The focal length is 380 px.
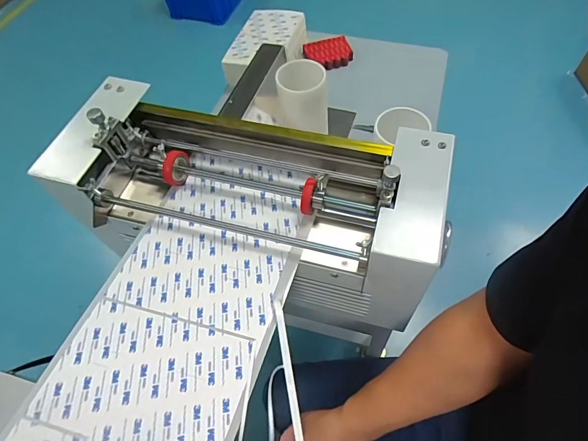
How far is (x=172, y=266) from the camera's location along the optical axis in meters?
0.47

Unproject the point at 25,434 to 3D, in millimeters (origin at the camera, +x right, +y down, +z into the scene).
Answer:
(-248, 198, 373)

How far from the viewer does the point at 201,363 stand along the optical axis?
15.71 inches

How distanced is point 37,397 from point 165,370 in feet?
0.40

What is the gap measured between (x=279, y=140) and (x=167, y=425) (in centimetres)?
34.9

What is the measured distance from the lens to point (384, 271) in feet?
1.38

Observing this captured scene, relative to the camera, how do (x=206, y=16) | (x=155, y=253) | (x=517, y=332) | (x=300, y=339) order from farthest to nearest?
(x=206, y=16), (x=300, y=339), (x=155, y=253), (x=517, y=332)

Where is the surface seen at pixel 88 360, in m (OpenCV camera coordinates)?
(-0.210, 0.144, 0.410)

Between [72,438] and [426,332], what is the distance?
0.37 metres

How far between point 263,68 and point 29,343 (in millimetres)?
1352

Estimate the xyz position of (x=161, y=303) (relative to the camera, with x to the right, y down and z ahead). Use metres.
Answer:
(-0.149, 0.094, 0.445)

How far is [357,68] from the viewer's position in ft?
3.06

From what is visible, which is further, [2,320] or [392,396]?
[2,320]

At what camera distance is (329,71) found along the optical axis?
93.6 cm

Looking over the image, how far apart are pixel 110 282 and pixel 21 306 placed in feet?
4.28

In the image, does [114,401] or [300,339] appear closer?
[114,401]

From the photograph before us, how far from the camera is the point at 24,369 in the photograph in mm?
677

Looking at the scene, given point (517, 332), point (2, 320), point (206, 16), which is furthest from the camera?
point (206, 16)

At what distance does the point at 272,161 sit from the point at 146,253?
0.659ft

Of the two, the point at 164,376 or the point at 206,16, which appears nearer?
the point at 164,376

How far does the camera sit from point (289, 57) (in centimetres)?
90.1

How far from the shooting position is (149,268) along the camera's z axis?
1.555ft

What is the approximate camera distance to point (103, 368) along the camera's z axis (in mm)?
404
